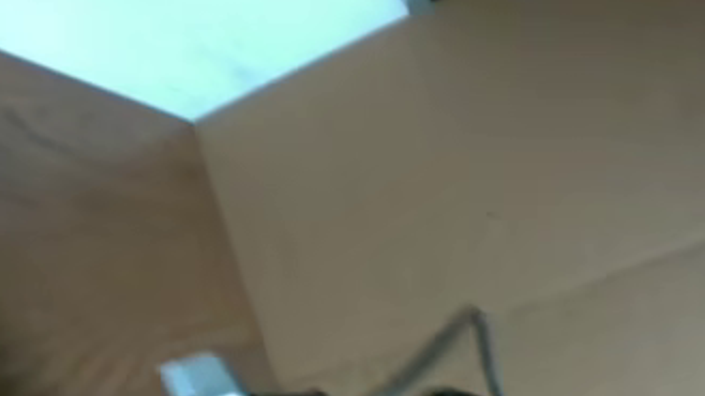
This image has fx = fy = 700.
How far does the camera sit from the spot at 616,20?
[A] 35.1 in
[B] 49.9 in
A
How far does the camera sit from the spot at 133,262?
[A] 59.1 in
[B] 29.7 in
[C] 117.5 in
B
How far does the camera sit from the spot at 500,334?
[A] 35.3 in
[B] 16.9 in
A
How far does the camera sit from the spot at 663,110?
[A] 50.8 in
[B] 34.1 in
B
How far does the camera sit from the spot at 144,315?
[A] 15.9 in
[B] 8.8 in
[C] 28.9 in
C
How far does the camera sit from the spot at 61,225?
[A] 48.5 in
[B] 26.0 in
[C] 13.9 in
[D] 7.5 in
B
